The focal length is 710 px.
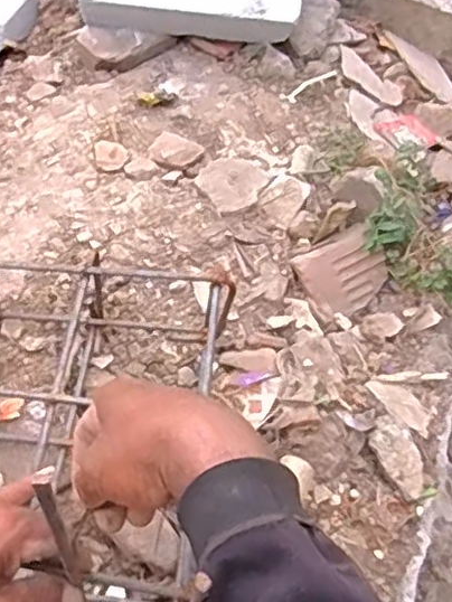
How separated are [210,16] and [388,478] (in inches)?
25.79

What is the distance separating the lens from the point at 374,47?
114.6 cm

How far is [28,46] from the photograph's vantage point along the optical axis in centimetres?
128.9

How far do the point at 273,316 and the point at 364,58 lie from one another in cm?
54.0

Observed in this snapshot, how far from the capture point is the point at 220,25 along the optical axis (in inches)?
39.37

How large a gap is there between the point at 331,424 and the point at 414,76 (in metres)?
0.606

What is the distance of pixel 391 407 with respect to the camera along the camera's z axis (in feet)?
2.695

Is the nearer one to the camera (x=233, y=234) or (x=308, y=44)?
(x=233, y=234)

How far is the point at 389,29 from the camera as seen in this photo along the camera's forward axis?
3.918 ft

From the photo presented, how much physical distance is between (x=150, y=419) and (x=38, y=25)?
1.137 meters

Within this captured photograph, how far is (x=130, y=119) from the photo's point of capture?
94.1cm

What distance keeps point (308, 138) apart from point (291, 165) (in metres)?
0.066

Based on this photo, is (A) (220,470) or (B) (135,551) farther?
(B) (135,551)

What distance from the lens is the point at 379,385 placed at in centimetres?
83.5

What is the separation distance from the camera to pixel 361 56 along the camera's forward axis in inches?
44.48

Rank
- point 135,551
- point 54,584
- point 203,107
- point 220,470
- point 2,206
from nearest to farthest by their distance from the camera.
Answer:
point 220,470
point 54,584
point 135,551
point 2,206
point 203,107

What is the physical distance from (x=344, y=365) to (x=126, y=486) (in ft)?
1.605

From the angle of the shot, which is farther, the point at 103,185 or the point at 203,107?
the point at 203,107

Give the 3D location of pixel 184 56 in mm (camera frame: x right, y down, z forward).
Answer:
(-64, -375, 1057)

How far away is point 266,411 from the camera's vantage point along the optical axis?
75.4cm

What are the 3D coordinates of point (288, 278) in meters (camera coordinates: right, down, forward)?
(0.075, -0.029, 0.869)

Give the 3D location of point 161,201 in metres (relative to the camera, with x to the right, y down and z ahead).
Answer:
(-0.080, -0.124, 0.872)

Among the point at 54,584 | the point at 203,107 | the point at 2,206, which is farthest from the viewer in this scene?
the point at 203,107
